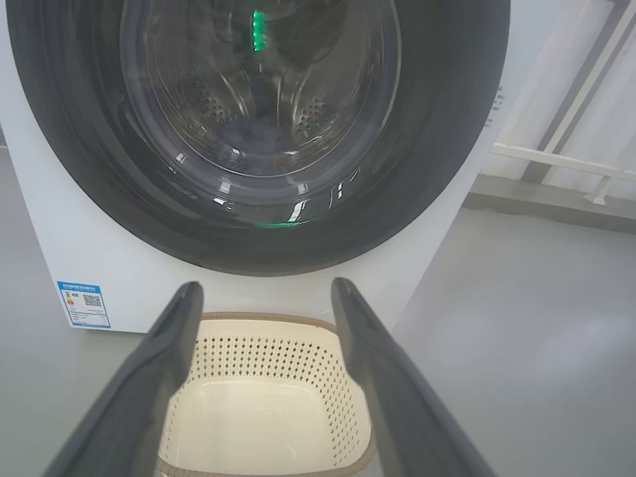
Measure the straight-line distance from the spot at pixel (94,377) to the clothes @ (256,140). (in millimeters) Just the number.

445

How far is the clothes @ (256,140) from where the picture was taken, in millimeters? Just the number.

397

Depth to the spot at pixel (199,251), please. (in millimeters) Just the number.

391

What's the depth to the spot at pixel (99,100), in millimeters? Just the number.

293

